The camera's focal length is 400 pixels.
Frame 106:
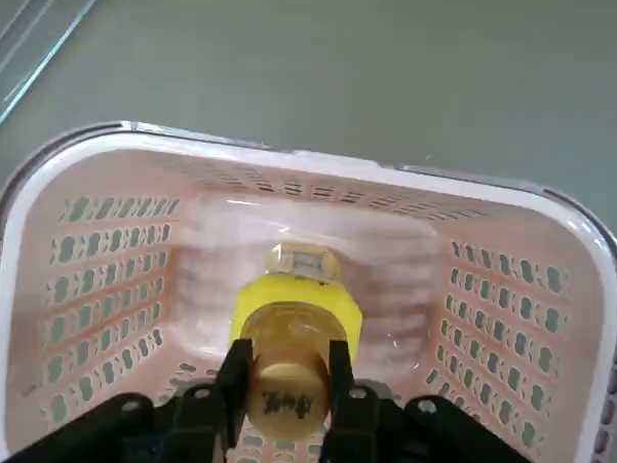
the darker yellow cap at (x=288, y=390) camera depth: 0.135 m
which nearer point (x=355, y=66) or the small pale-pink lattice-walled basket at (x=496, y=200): the small pale-pink lattice-walled basket at (x=496, y=200)
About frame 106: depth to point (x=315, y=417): 0.135 m
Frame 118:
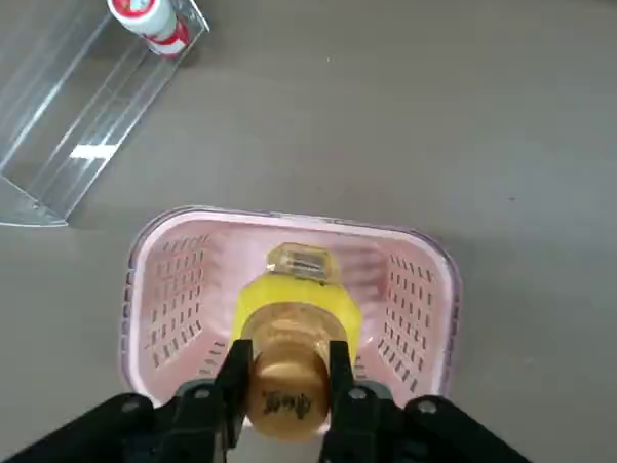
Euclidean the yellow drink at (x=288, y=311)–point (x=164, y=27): 0.378 m
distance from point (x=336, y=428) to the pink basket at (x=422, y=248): 0.285 m
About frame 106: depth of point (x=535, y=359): 0.223 m
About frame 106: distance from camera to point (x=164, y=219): 0.317 m
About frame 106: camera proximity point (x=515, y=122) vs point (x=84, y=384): point (x=84, y=384)
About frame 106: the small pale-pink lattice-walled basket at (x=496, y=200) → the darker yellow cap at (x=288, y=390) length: 0.125 m
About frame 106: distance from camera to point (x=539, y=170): 0.350 m
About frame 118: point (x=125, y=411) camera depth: 0.100 m
